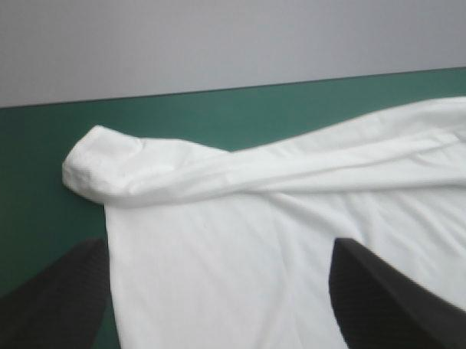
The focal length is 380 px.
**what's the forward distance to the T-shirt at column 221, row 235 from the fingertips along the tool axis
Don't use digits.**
Twenty-two centimetres

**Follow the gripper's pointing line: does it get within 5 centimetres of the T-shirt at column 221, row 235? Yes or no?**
No

